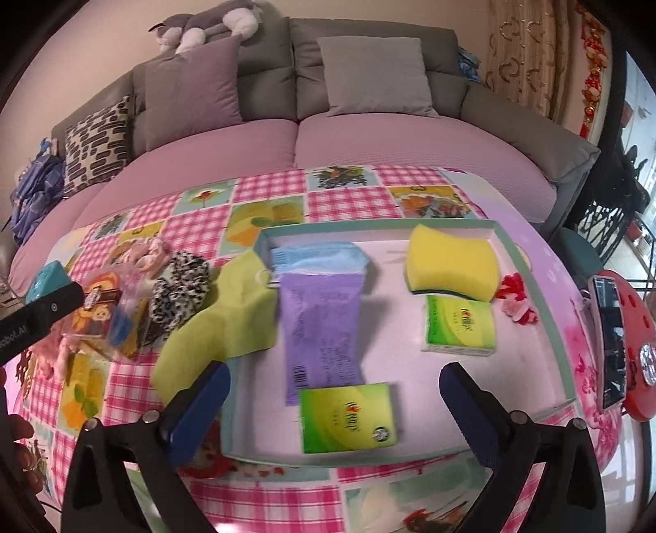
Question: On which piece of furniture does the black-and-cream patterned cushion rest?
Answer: The patterned cushion rests on the sofa.

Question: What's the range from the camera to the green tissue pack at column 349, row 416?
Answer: Roughly 15.3 cm.

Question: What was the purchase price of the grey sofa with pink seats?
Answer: The price of the sofa cannot be determined from the photo.

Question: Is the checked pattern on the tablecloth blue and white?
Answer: No, it is pink and white.

